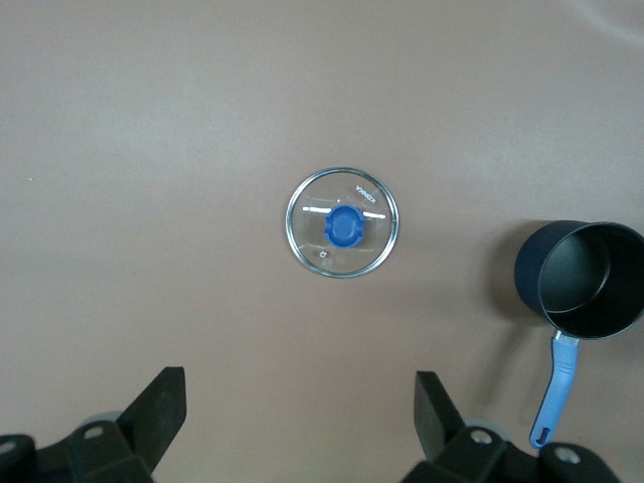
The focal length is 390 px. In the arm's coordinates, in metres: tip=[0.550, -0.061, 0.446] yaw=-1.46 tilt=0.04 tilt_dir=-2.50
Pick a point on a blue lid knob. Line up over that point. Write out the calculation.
Blue lid knob: at (345, 220)
Spot straight below the gripper: (313, 251)
Gap right in the picture ≈ 0.047 m
Gap up in the picture ≈ 0.050 m
Picture right, in the arm's axes = (cos(yaw), sin(yaw)) = (cos(-1.46), sin(-1.46)) = (0.111, -0.994)
Picture up, in the arm's axes = (-sin(yaw), cos(yaw)) = (0.994, 0.111)
Move = gap right × picture right + gap up × picture up = 0.047 × (0.111, -0.994) + 0.050 × (0.994, 0.111) = (0.055, -0.041) m
Target = tip + move = (0.550, -0.061) + (0.055, -0.041) = (0.605, -0.102) m
Length of the move = √(0.055² + (-0.041)²) = 0.069 m
Already lined up (within 0.02 m)? 0.069 ≥ 0.02, so no
